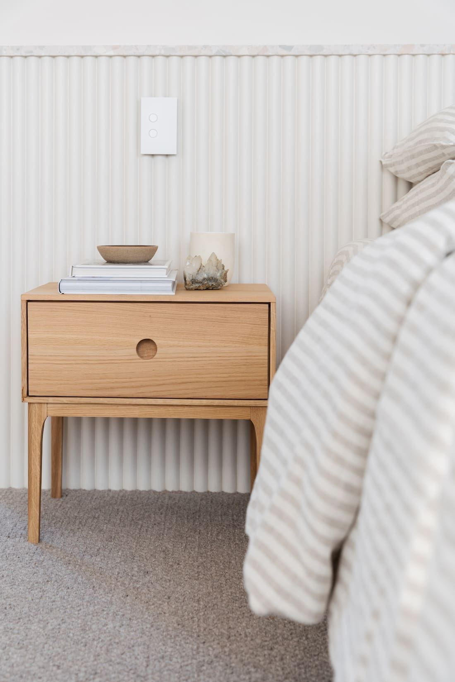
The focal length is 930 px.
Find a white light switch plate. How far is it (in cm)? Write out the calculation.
Location: (158, 125)
Edges: (158, 97), (158, 153)
Apparent size = 153 - 97 = 56 px
Actual size ≈ 12.0 cm
Depth = focal length · actual size / apparent size = 930 · 12.0 / 56 = 199.3 cm
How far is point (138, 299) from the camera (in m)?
1.707
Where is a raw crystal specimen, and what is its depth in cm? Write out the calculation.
Location: (204, 273)
Edges: (183, 272), (226, 274)
Apparent size = √((226 - 183)² + (274 - 272)²) = 43 px
Actual size ≈ 8.4 cm
Depth = focal length · actual size / apparent size = 930 · 8.4 / 43 = 181.7 cm
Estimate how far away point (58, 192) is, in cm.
199.8
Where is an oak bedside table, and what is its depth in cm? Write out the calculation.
Location: (144, 362)
Edges: (23, 387), (275, 335)
Apparent size = √((275 - 23)² + (387 - 335)²) = 257 px
Actual size ≈ 47.3 cm
Depth = focal length · actual size / apparent size = 930 · 47.3 / 257 = 171.2 cm
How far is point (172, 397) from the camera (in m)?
1.718
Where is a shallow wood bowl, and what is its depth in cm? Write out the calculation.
Location: (127, 253)
Edges: (99, 253), (155, 253)
Apparent size = 155 - 99 = 56 px
Actual size ≈ 10.8 cm
Depth = focal length · actual size / apparent size = 930 · 10.8 / 56 = 179.4 cm
